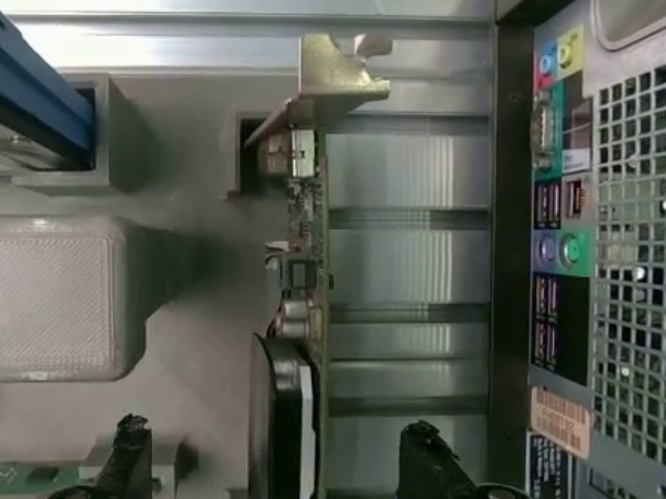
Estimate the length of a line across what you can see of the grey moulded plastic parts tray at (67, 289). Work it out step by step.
Actual size ≈ 2.8 cm
Edges: (74, 216), (74, 380)
Size in the image = 380 - 216 = 164 px
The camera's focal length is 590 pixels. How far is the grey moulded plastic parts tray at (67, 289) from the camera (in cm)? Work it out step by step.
Distance = focal length · actual size / size in the image = 590 · 2.8 / 164 = 10.1 cm
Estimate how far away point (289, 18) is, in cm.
24.2
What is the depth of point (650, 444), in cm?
16.7
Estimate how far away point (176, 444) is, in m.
0.240
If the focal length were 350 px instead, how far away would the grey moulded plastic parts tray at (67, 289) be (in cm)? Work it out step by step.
Distance = focal length · actual size / size in the image = 350 · 2.8 / 164 = 6.0 cm
